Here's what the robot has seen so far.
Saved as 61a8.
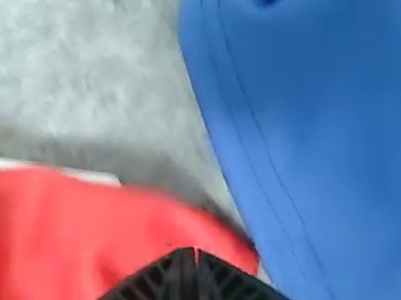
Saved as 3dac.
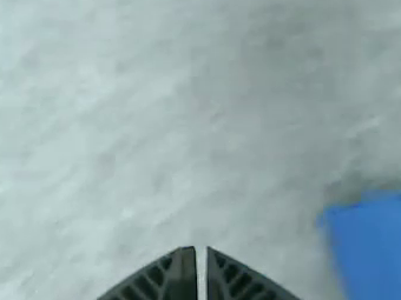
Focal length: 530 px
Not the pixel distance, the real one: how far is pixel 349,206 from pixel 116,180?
About 113 millimeters.

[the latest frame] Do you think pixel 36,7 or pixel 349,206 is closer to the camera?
Pixel 349,206 is closer.

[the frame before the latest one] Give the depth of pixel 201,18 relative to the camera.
Approximately 169 millimeters.

